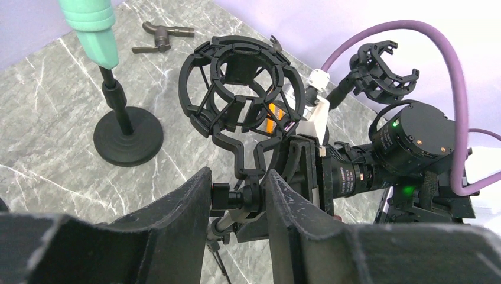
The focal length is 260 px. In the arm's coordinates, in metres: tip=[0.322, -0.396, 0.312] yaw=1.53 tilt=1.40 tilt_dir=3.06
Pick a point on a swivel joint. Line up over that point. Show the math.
Swivel joint: at (254, 195)
Where the gripper would land: (232, 186)
Gap right in the picture ~ 0.011 m
Gap up in the picture ~ -0.010 m
Picture right, in the arm's axes = (cos(yaw), sin(yaw)) = (cos(1.53), sin(1.53)) = (0.041, 0.999)
Picture up, in the arm's axes = (-sin(yaw), cos(yaw)) = (-0.999, 0.041)
Move = gap right * picture right + gap up * picture up = 0.011 * (0.041, 0.999) + (-0.010) * (-0.999, 0.041) = (0.010, 0.011) m
Goal = tip + move = (0.322, -0.396) + (0.010, 0.011) = (0.332, -0.385) m
Distance to move = sqrt(0.010**2 + 0.011**2) = 0.015 m
Already lined up (within 0.02 m)? 0.015 < 0.02, so yes
